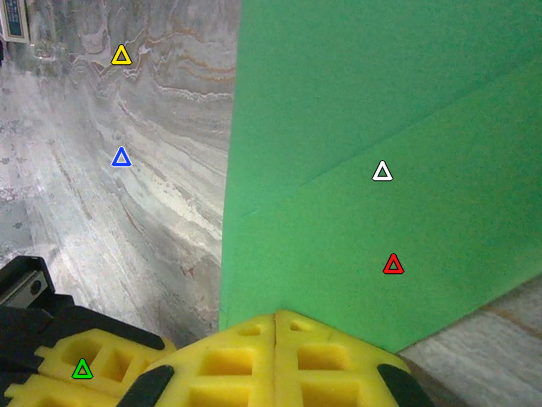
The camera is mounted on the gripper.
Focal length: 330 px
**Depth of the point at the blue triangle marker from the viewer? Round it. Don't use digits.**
seven inches

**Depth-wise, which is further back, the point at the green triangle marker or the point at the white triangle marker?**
the point at the green triangle marker

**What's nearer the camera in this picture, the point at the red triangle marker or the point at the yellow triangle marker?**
the point at the red triangle marker

